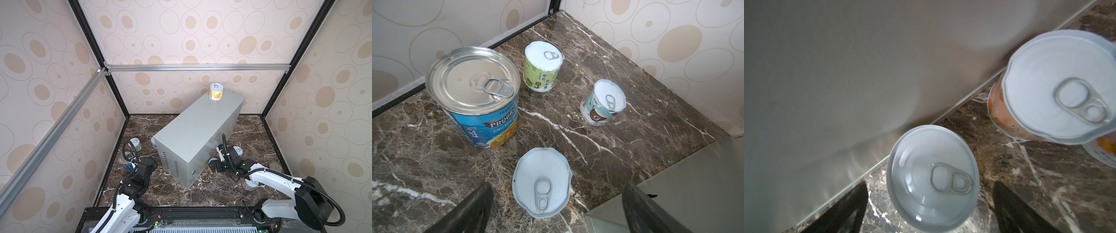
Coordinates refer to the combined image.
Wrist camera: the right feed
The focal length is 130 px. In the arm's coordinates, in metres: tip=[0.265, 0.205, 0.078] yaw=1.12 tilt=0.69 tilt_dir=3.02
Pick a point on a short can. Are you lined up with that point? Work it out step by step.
Short can: at (933, 175)
Spot straight below the gripper: (931, 185)
Error right in the picture ≈ 0.001 m
Error up in the picture ≈ 0.007 m
Picture right, in the arm's axes = (cos(yaw), sin(yaw)) = (cos(1.12), sin(1.12)) = (0.436, 0.900)
Picture up, in the arm's axes = (-sin(yaw), cos(yaw)) = (-0.900, 0.436)
Move = error right * picture right + error up * picture up = 0.001 * (0.436, 0.900) + 0.007 * (-0.900, 0.436) = (-0.006, 0.004) m
Goal = tip + move = (0.265, 0.205) + (-0.006, 0.004) = (0.259, 0.209) m
Length of the move = sqrt((-0.006)^2 + 0.004^2) = 0.007 m
Lined up (within 0.02 m)? 0.007 < 0.02, so yes
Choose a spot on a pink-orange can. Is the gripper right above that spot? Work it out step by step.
Pink-orange can: at (1058, 84)
Spot straight below the gripper: (931, 185)
Error right in the picture ≈ 0.092 m
Error up in the picture ≈ 0.067 m
Picture right, in the arm's axes = (cos(yaw), sin(yaw)) = (cos(1.12), sin(1.12)) = (0.436, 0.900)
Picture up, in the arm's axes = (-sin(yaw), cos(yaw)) = (-0.900, 0.436)
Move = error right * picture right + error up * picture up = 0.092 * (0.436, 0.900) + 0.067 * (-0.900, 0.436) = (-0.020, 0.112) m
Goal = tip + move = (0.265, 0.205) + (-0.020, 0.112) = (0.245, 0.317) m
Length of the move = sqrt((-0.020)^2 + 0.112^2) = 0.114 m
Lined up (within 0.02 m)? 0.114 >= 0.02, so no
